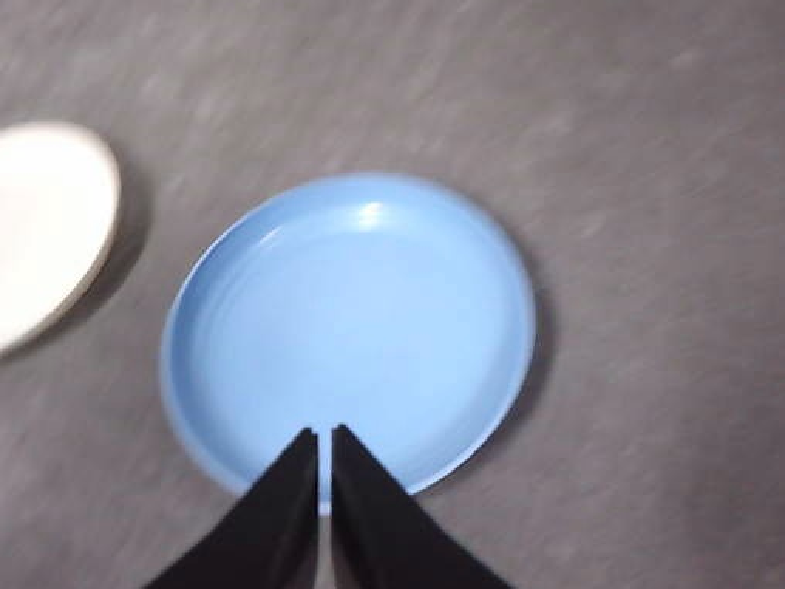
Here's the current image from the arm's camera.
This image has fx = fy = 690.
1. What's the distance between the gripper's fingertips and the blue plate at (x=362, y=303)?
27.4cm
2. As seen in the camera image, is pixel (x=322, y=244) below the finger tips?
no
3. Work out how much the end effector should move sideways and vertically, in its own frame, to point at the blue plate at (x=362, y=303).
right 2.3cm, down 8.2cm
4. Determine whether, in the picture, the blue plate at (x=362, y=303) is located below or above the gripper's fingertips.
above
